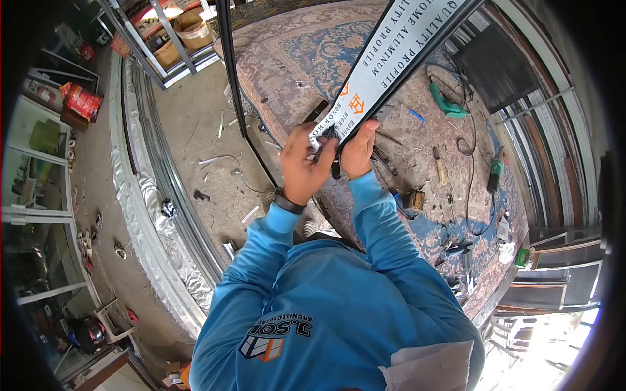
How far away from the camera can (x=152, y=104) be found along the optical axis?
4.489ft

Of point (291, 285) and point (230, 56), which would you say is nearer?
point (291, 285)

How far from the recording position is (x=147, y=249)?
48.83 inches

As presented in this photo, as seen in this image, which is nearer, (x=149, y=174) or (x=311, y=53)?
(x=311, y=53)

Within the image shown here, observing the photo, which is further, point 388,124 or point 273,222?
point 388,124

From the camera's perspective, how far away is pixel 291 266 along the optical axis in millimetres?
448

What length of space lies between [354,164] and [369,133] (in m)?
0.06

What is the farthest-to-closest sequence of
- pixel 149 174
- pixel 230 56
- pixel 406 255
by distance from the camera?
pixel 149 174 → pixel 230 56 → pixel 406 255

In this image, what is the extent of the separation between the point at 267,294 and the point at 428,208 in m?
0.67

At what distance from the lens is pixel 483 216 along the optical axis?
741 mm

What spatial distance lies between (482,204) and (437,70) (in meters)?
0.78

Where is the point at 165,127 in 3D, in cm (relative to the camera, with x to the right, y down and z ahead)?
(-127.6, -65.4, 136.9)

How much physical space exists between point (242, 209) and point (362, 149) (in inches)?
48.40

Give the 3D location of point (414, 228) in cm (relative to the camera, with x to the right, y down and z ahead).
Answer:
(41.0, 10.4, 69.4)

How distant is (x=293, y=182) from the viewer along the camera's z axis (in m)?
0.34

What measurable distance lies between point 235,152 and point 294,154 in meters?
1.23

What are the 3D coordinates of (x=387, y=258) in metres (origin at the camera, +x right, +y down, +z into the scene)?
(0.155, 0.113, 0.363)

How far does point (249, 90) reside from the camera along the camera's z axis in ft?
2.25

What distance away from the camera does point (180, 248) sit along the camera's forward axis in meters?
1.29

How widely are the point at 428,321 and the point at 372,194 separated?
0.777 ft

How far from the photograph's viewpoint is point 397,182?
0.69 m

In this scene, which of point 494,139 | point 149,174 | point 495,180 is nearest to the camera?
point 495,180

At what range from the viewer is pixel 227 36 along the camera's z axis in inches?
19.77
